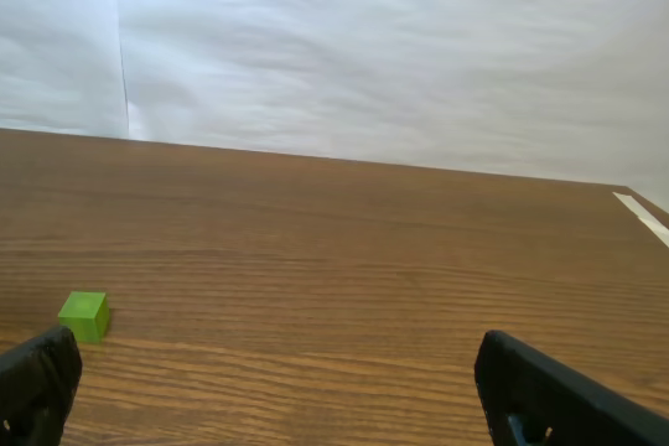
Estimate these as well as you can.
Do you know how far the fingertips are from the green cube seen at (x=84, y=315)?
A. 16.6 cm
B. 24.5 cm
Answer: B.
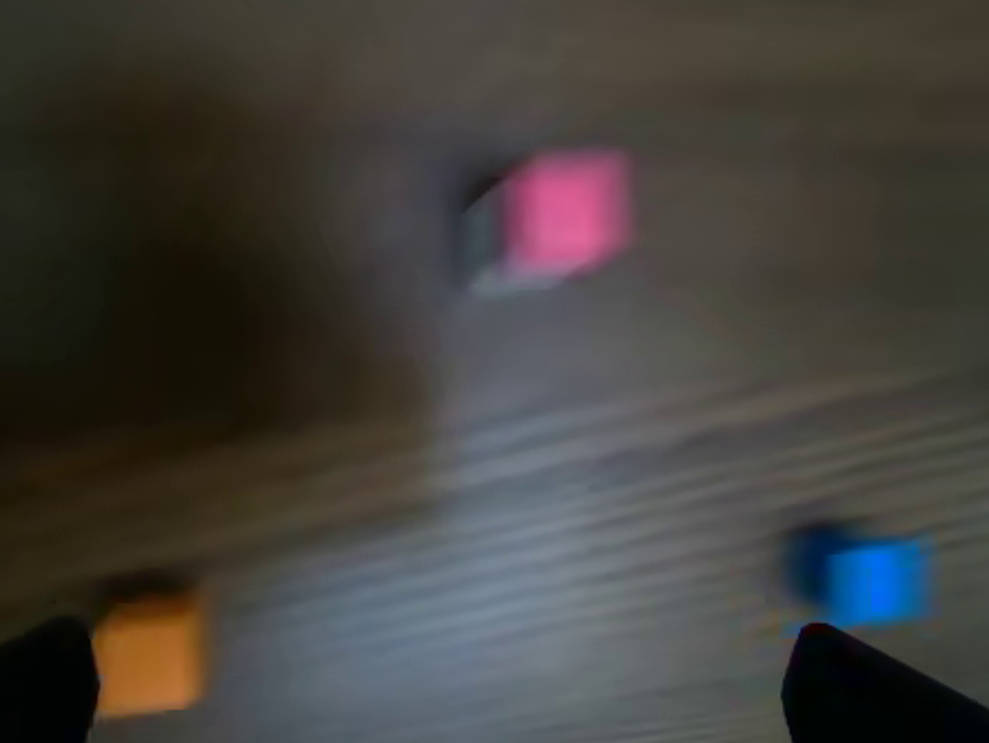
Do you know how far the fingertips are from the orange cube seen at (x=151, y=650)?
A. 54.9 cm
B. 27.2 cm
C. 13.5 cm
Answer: C.
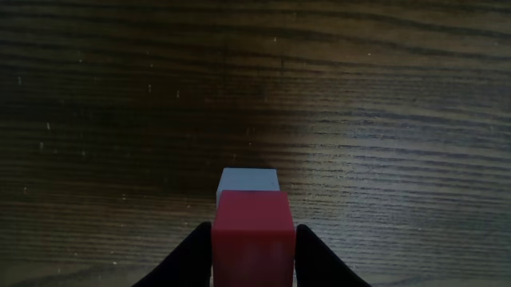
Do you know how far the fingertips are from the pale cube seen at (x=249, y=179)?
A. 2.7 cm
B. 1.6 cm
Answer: A.
